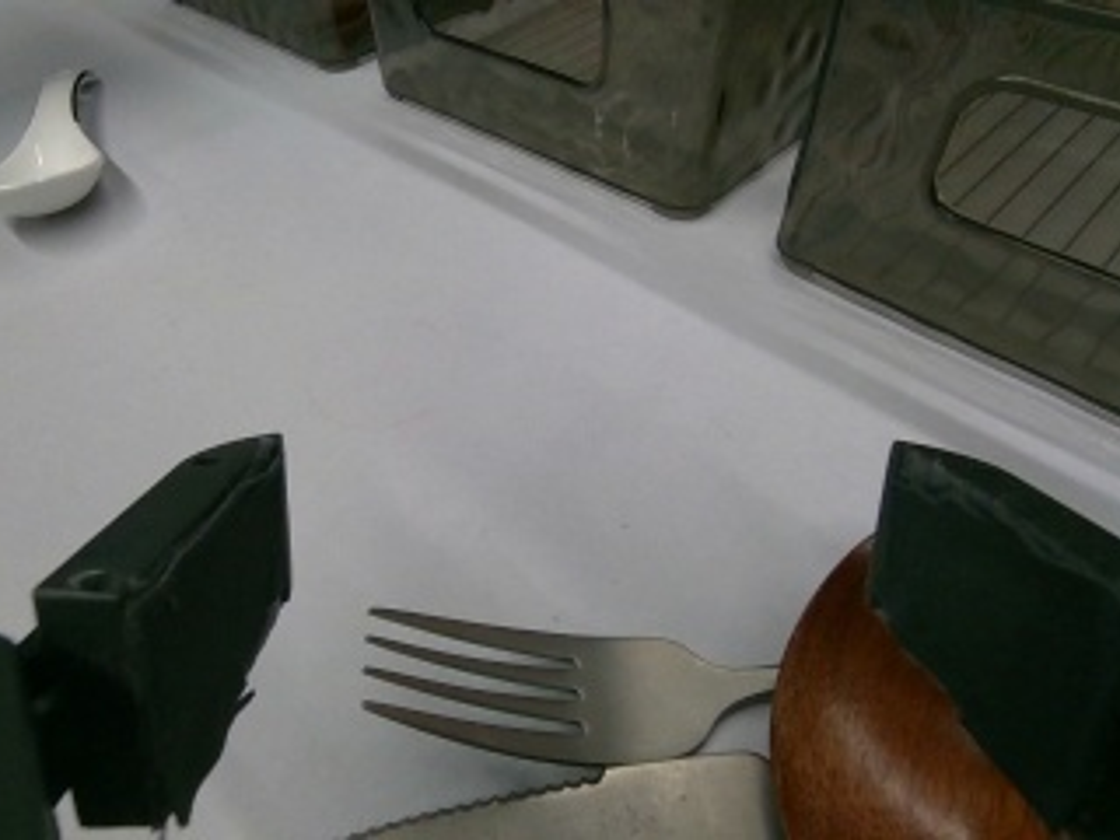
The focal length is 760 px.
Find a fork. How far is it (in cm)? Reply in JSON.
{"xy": [635, 698], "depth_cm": 13.4}
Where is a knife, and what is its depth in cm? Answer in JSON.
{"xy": [701, 796], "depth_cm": 12.2}
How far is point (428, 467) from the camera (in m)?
0.175
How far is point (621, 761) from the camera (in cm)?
12.7
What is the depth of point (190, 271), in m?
0.233
